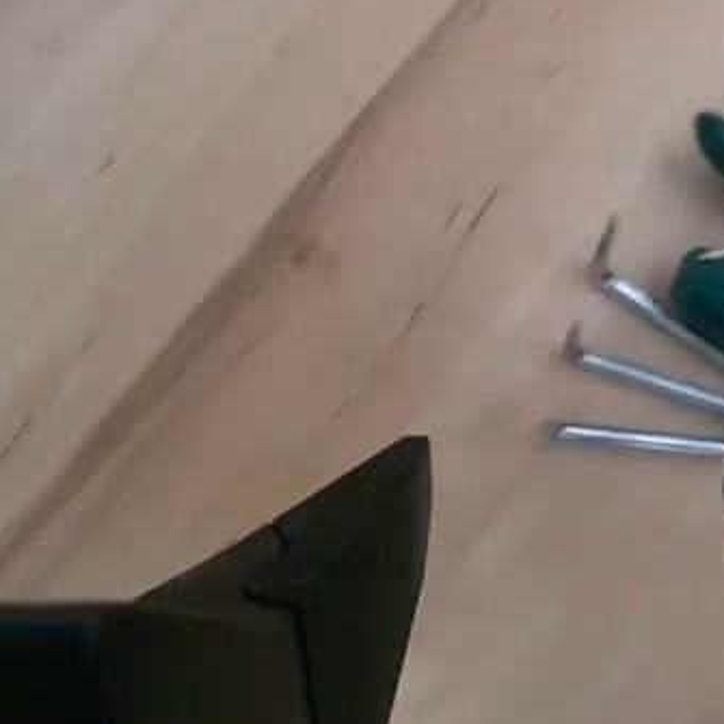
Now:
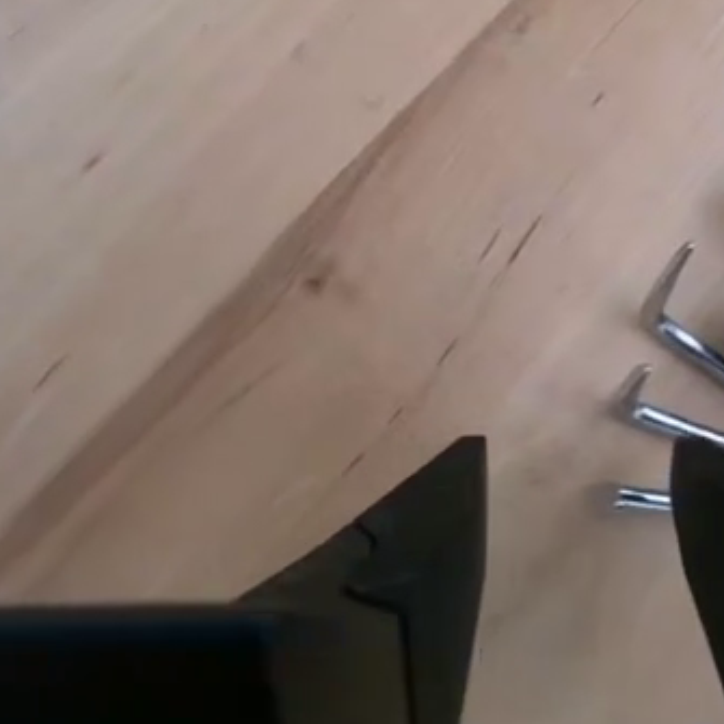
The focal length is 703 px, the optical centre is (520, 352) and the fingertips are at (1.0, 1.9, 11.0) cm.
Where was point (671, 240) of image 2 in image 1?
[618, 203]
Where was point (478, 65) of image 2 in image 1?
[439, 53]
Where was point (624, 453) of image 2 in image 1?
[575, 394]
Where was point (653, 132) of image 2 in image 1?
[603, 103]
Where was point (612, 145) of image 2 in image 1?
[565, 118]
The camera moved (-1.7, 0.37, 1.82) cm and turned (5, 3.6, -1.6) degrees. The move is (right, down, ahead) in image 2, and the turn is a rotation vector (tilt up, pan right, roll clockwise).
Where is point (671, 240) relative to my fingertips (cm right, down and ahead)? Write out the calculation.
In image 1: (618, 203)
Lens distortion: small
With the camera's turn undone = (618, 203) rotated by (-5, -3.6, 1.6) degrees = (575, 269)
Shift in x = 575 − 671 = -96 px
Pixels from centre = 575 − 520 = 55 px
Depth = (focal length × move right − pixels from centre × move ahead) / shift = (703 × (-1.7) − 55 × 1.82) / (-96) = (-1195.1 − 100.1) / (-96) = -1295.2 / (-96) = 13.5 cm
Right of the camera = (x − centre x) × depth / focal length = (671 − 520) × 13.5 / 703 = 2.9 cm
Down from the camera = (y − centre y) × depth / focal length = (240 − 352) × 13.5 / 703 = -2.2 cm
Offset = (right, down, depth) − fingertips = (2.9, -2.2, 13.5) − (1.0, 1.9, 11.0) = (1.9, -4.1, 2.5) cm
Between the fingers? no
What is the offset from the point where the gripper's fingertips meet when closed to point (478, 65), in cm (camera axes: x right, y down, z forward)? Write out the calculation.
In image 1: (439, 53)
Lens distortion: small
With the camera's turn undone = (439, 53) rotated by (-5, -3.6, 1.6) degrees = (405, 118)
Shift in x = 405 − 478 = -73 px
Pixels from centre = 405 − 520 = -115 px
Depth = (focal length × move right − pixels from centre × move ahead) / shift = (703 × (-1.7) − (-115) × 1.82) / (-73) = (-1195.1 − (-209.3)) / (-73) = -985.8 / (-73) = 13.5 cm
Right of the camera = (x − centre x) × depth / focal length = (478 − 520) × 13.5 / 703 = -0.8 cm
Down from the camera = (y − centre y) × depth / focal length = (65 − 352) × 13.5 / 703 = -5.5 cm
Offset = (right, down, depth) − fingertips = (-0.8, -5.5, 13.5) − (1.0, 1.9, 11.0) = (-1.8, -7.4, 2.5) cm
Between the fingers? no
